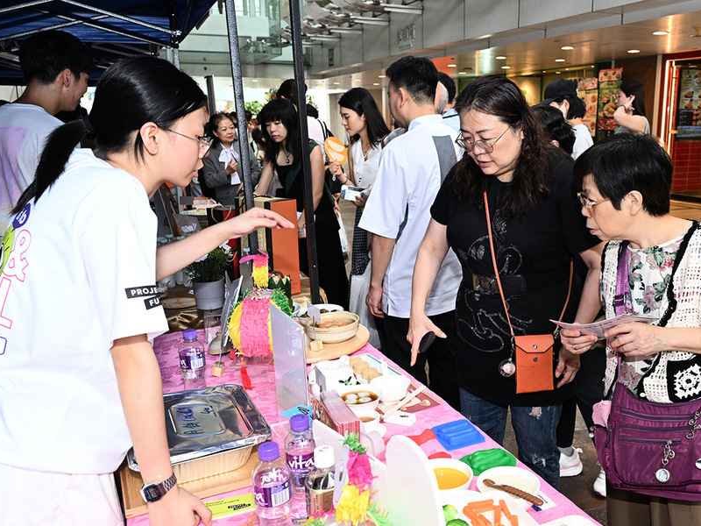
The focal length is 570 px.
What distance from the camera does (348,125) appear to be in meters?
3.43

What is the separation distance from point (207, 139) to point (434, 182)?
1132 mm

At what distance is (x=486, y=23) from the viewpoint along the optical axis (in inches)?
314

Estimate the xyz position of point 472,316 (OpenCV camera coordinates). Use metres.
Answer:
(0.37, 0.16, 1.70)

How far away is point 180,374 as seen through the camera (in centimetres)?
176

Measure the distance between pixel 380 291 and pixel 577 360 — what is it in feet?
3.41

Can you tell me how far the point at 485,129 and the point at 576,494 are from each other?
1.63 m

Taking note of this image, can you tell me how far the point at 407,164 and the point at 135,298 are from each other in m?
1.55

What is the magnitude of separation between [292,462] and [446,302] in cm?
139

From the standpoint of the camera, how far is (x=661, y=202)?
4.28 ft

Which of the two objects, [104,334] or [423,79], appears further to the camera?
[423,79]

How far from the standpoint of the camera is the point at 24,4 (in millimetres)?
2809

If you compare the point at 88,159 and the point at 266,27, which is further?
the point at 266,27

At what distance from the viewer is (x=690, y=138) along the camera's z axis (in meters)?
9.57

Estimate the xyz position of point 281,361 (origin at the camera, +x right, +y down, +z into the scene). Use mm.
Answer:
(-173, 248, 1435)

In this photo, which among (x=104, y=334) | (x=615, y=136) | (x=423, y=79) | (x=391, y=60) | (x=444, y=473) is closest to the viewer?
(x=104, y=334)

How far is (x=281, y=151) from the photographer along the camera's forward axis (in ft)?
11.9

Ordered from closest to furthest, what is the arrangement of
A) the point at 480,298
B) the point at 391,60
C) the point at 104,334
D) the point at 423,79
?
the point at 104,334 → the point at 480,298 → the point at 423,79 → the point at 391,60

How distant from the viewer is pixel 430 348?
248cm

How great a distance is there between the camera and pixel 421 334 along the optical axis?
5.92 feet

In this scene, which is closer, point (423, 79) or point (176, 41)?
point (423, 79)

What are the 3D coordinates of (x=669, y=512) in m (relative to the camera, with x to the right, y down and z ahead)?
(0.79, 0.62, 1.40)

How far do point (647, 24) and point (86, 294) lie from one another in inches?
290
